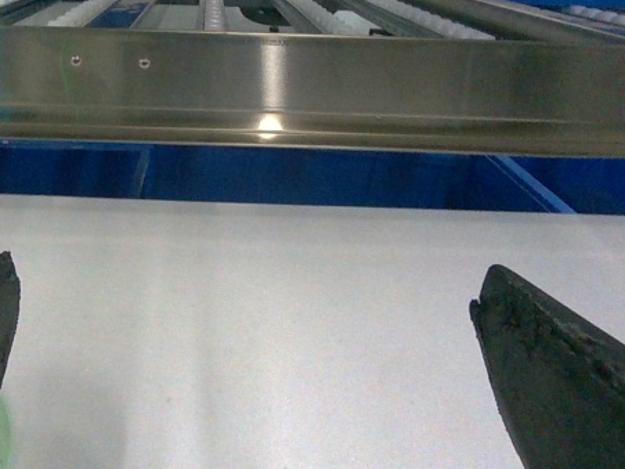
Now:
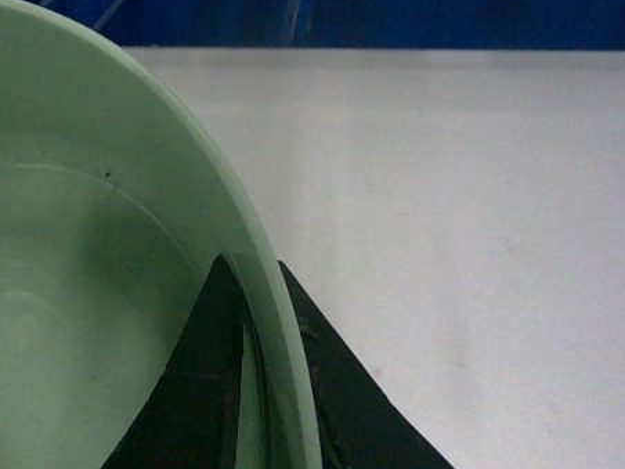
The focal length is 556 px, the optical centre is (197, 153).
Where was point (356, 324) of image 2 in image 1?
[148, 373]
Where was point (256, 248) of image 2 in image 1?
moved
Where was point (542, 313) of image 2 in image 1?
[260, 358]
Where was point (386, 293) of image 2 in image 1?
[169, 353]
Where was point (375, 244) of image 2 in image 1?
[164, 324]
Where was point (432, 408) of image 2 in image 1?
[191, 417]
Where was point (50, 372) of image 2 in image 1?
out of view
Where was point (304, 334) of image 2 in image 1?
on the gripper
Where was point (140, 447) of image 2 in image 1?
on the gripper
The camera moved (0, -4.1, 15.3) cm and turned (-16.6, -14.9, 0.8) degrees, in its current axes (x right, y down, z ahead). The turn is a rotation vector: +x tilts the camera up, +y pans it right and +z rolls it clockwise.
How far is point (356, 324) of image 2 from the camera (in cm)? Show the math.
Same point in image 1: (148, 373)
Lens distortion: small
With the camera's turn undone = (148, 373) rotated by (16.6, 14.9, -0.8) degrees = (295, 202)
Disparity in y = 202 - 324 = -122 px
Pixels from centre = 202 - 153 = 49 px
Depth = (focal length × move down - pixels from centre × move ahead) / disparity = (556 × (-4.1) - 49 × 15.3) / (-122) = (-2279.6 - 749.7) / (-122) = -3029.3 / (-122) = 24.8 cm
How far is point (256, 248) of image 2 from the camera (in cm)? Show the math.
Same point in image 1: it moved, so can't triangulate
Depth by eye ≈ 7.6 cm
